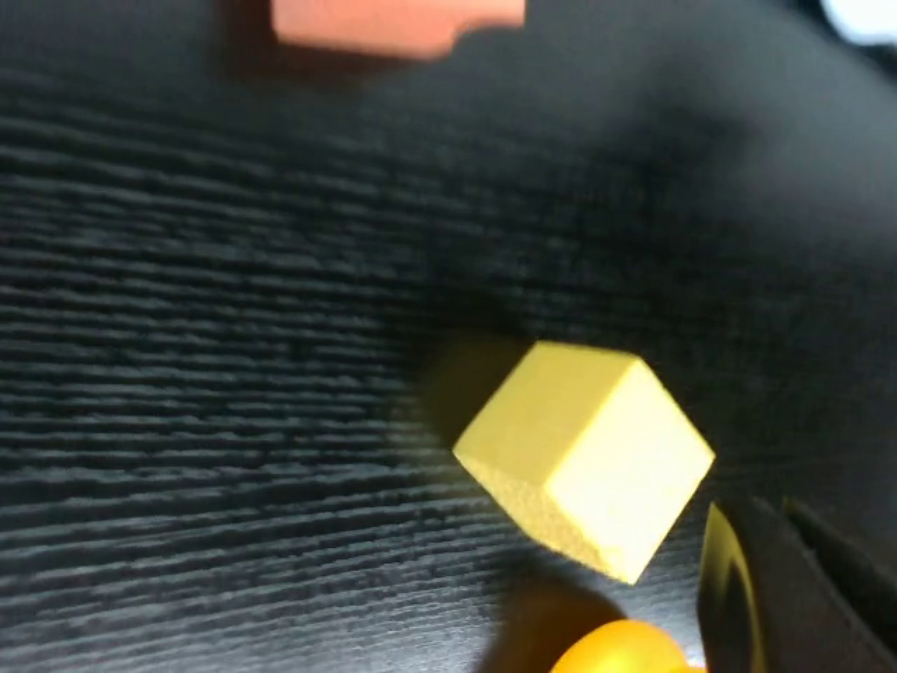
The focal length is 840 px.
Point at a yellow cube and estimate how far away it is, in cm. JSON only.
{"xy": [586, 452], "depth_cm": 17.6}
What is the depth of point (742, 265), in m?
0.258
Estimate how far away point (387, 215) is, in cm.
19.4
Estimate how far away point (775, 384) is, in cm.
26.8
